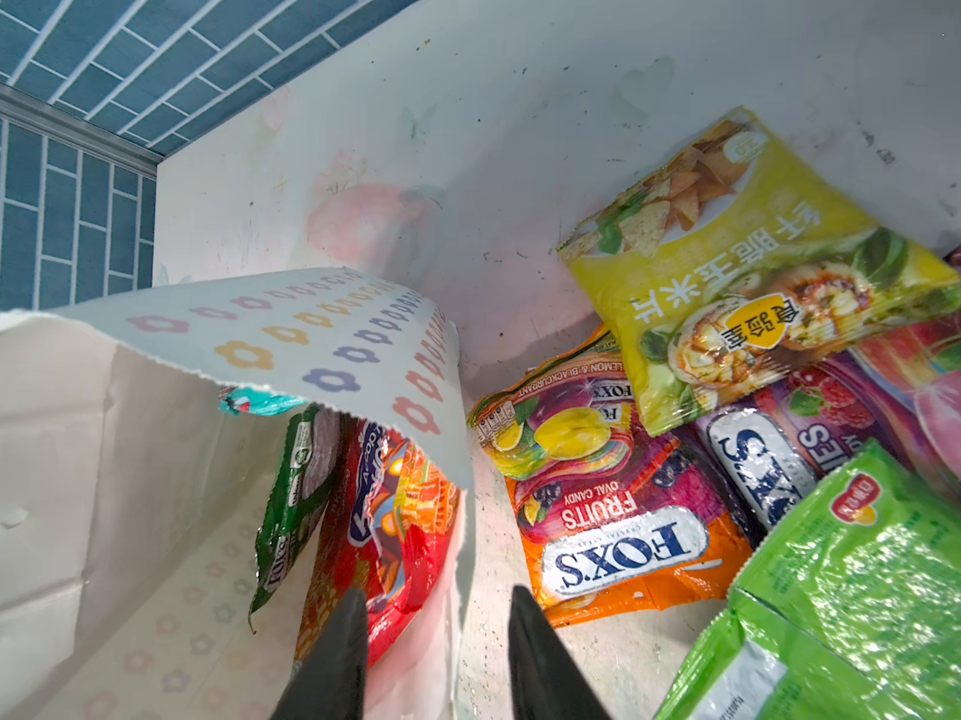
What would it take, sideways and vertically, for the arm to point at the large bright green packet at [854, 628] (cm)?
right 18.8 centimetres, down 8.4 centimetres
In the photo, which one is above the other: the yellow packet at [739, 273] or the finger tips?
the yellow packet at [739, 273]
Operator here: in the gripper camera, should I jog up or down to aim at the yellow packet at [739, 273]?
up
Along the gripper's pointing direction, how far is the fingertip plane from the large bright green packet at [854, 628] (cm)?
about 4.8 centimetres
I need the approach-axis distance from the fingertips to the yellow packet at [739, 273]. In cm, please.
about 14.6 centimetres
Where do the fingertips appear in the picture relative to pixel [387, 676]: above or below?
above
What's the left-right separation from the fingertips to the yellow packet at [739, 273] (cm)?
right 16.2 centimetres
